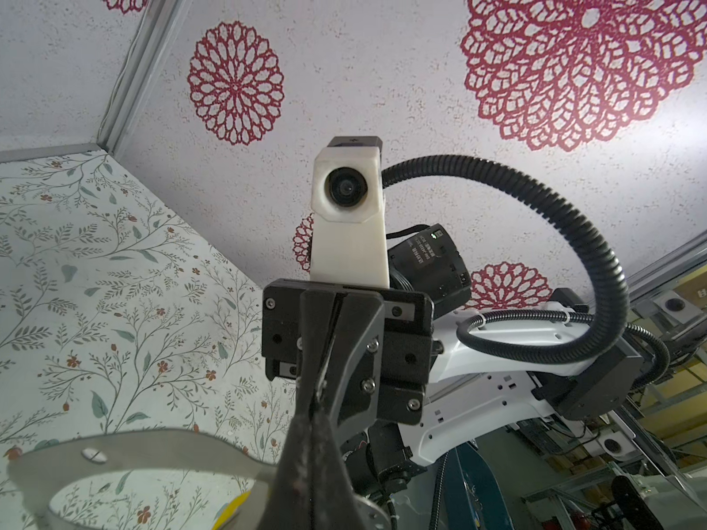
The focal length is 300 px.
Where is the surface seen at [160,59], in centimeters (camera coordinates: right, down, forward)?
(-39.7, -39.7, 55.4)

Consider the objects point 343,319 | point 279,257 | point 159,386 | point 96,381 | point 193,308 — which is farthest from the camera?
point 279,257

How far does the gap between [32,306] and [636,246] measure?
3.393 feet

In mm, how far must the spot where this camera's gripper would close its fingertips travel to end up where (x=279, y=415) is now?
471

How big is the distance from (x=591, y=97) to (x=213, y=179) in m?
0.747

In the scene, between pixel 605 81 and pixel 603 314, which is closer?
pixel 603 314

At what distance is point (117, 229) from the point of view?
472 millimetres

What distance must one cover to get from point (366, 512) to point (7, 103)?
2.256ft

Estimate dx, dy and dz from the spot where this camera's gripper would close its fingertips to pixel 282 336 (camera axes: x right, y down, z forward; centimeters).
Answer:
(-3.2, -0.7, 9.2)

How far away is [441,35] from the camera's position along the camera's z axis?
0.552 metres

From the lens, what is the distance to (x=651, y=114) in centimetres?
60.0

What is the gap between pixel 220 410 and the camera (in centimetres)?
42.5

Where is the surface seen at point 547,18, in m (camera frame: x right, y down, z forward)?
(0.313, -0.381, 0.544)

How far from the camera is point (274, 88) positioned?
584mm

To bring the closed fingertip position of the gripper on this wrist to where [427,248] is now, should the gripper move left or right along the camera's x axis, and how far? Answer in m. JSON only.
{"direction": "right", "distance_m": 0.073}

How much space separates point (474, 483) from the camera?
0.830 m

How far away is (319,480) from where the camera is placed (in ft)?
0.220

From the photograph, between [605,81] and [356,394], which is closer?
[356,394]

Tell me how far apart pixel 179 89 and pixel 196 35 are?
10.3 cm

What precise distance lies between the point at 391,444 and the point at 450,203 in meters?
0.452

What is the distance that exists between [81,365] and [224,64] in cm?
55.9

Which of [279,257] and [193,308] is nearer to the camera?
[193,308]

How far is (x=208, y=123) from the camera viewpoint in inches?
23.97

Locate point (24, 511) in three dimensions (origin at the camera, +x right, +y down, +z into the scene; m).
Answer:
(-0.292, 0.208, 0.224)

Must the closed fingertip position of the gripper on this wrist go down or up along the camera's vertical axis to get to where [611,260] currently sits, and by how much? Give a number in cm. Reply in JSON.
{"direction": "up", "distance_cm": 5.2}

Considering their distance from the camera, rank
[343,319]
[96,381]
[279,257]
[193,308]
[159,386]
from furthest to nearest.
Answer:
[279,257], [193,308], [159,386], [96,381], [343,319]

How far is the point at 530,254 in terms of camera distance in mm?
707
